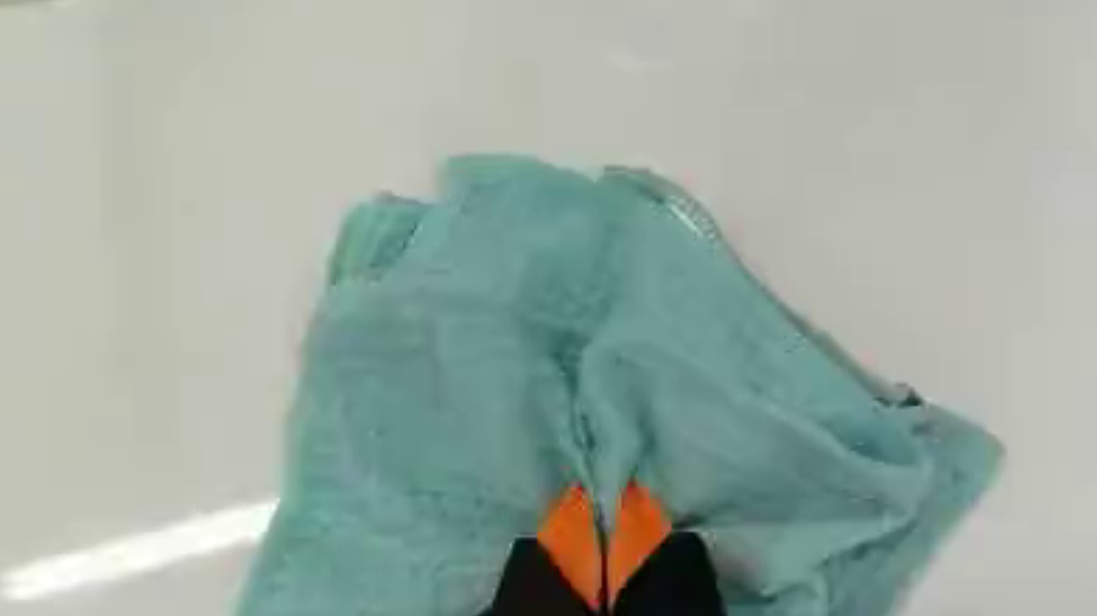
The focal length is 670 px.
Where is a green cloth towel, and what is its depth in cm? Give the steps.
Pixel: (541, 331)
Endpoints: (295, 406), (922, 565)
Size in pixels = √((922 - 295)² + (565 - 406)²) = 647 px
Real size ≈ 18.4 cm
Distance = focal length · real size / size in pixels = 670 · 18.4 / 647 = 19.1 cm
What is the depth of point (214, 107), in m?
0.246
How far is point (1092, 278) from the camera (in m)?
0.234
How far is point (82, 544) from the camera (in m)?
0.210
